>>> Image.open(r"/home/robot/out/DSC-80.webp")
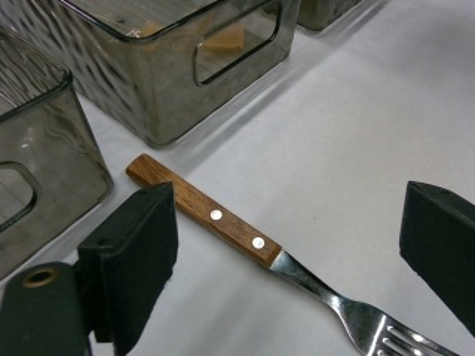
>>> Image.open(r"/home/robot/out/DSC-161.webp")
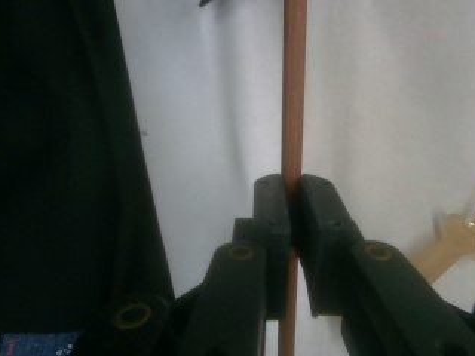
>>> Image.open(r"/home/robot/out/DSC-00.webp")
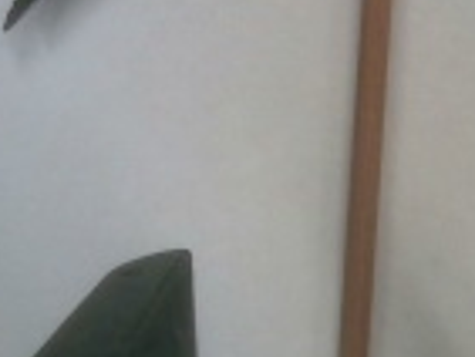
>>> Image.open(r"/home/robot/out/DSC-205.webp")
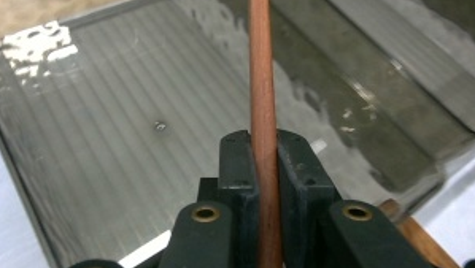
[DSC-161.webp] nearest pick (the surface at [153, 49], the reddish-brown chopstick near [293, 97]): The reddish-brown chopstick near [293, 97]
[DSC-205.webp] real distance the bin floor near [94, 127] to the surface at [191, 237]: 7.2 inches
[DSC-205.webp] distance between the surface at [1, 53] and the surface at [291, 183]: 10.1 inches
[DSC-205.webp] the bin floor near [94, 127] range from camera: 8.9 inches
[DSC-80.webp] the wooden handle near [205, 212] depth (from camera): 6.7 inches
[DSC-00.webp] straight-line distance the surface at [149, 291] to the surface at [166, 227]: 3.4 inches
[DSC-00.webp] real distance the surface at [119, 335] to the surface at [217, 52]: 4.7 inches
